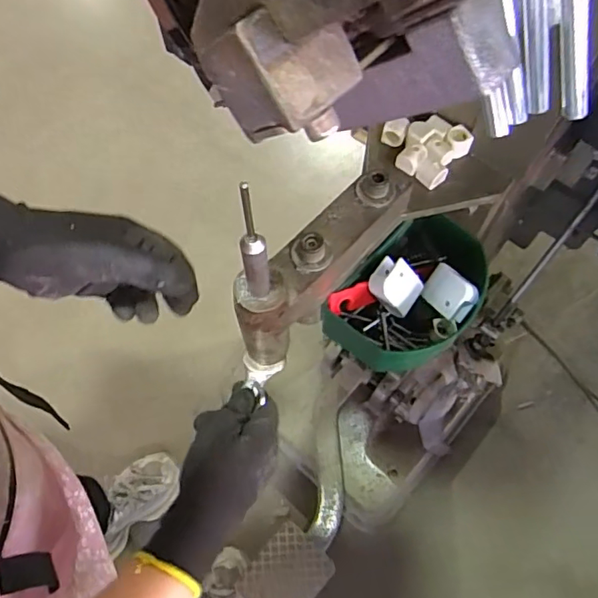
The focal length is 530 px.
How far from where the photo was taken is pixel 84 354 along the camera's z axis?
1.38 m

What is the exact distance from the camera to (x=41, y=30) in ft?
6.69

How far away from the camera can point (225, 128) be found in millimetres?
1686

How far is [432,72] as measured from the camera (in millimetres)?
104

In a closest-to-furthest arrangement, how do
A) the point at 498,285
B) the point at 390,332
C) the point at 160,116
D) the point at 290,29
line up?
the point at 290,29, the point at 390,332, the point at 498,285, the point at 160,116

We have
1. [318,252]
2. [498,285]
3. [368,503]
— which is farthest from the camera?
[368,503]

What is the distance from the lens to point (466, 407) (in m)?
1.21

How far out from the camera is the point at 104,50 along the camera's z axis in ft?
6.34

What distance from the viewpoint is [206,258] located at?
1482 millimetres

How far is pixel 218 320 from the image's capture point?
4.559ft

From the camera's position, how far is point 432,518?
1253 millimetres

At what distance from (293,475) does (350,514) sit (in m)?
0.15

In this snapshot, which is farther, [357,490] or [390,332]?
[357,490]

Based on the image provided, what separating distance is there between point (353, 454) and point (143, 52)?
1592 millimetres

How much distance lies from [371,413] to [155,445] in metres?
0.51

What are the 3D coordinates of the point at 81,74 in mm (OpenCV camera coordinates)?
(-794, -819, 1922)

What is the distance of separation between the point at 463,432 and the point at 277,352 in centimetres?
97.1

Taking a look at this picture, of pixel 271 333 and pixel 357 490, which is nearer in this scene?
pixel 271 333

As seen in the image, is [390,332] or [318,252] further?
[390,332]

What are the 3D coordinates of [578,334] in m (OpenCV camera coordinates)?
(0.730, 0.092, 1.378)

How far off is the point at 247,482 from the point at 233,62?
0.34m

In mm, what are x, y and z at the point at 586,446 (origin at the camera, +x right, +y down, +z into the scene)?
(673, 344, 1234)

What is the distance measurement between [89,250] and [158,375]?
1.04 metres
